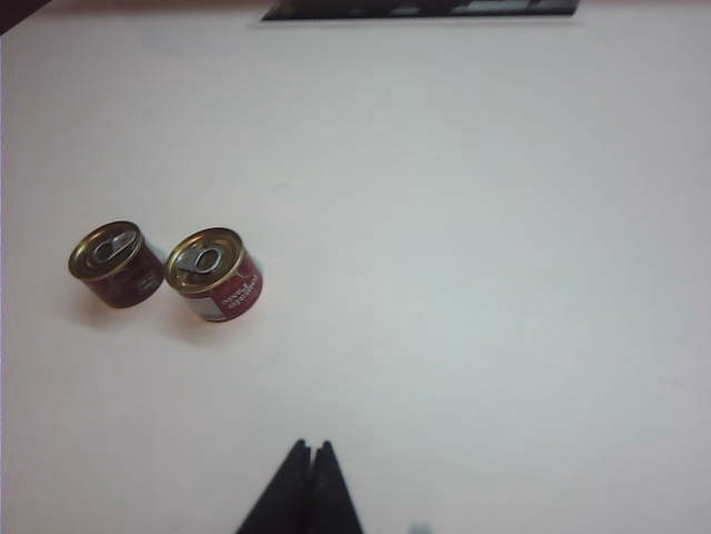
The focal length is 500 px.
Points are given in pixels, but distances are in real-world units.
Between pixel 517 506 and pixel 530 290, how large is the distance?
126 mm

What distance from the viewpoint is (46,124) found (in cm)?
61.2

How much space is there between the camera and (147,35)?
72.4 cm

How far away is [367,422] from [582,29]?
43.1 centimetres

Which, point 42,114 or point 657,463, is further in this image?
point 42,114

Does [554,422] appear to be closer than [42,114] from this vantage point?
Yes

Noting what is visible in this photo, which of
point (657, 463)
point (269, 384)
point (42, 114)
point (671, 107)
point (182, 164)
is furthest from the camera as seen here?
point (42, 114)

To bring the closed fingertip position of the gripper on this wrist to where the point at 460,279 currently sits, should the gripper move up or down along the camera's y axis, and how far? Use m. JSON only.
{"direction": "up", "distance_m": 0.028}

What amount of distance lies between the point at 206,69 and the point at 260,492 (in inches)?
20.16

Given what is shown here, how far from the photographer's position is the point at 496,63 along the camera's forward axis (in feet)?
1.581

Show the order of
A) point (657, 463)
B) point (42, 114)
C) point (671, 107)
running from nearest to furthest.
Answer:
point (657, 463)
point (671, 107)
point (42, 114)

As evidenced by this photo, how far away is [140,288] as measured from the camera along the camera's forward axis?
0.365m

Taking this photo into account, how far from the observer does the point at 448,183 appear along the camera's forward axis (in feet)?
1.274

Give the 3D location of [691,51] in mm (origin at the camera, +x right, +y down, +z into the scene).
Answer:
(281, -182, 430)

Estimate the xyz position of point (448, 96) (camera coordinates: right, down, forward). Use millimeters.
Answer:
(79, -155, 464)

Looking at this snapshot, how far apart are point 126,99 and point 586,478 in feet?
2.009

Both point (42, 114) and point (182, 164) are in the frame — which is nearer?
point (182, 164)

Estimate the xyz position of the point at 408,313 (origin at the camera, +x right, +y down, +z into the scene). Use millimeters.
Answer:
(29, 30, 319)

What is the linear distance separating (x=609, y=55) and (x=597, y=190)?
178 millimetres

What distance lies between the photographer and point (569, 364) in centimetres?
27.5

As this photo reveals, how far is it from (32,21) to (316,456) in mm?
989

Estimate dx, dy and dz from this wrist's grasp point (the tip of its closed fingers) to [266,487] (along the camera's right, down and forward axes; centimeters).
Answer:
(-4.2, 8.1, 17.3)

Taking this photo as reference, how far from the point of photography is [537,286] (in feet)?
1.021

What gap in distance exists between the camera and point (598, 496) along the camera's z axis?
0.760 feet

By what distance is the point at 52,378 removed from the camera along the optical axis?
1.158 ft

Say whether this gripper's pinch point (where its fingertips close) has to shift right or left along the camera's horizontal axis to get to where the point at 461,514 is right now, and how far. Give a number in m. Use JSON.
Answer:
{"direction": "right", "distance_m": 0.056}

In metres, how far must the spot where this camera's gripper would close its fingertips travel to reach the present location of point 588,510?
0.188
